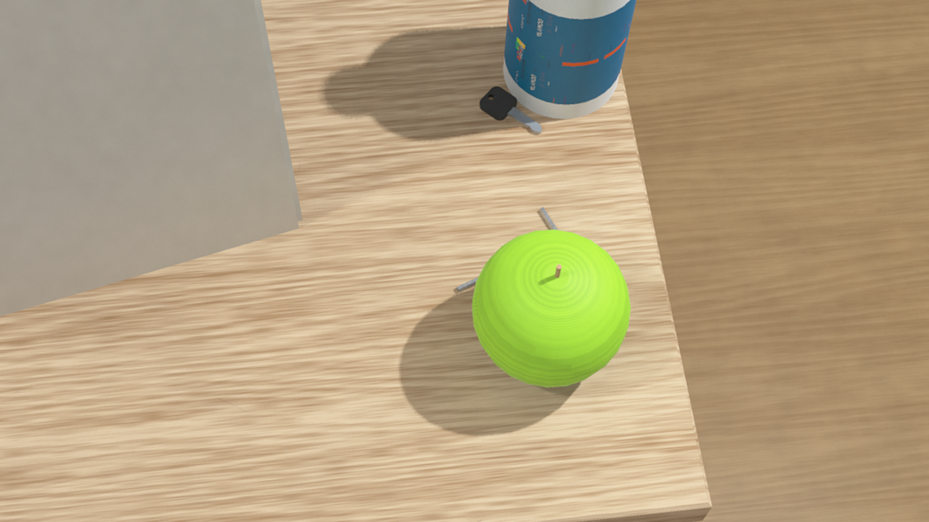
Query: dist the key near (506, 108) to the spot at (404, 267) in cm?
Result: 11.9
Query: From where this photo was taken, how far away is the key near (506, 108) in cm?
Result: 74.5
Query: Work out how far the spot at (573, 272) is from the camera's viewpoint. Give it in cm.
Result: 61.8
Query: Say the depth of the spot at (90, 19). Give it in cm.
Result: 50.6
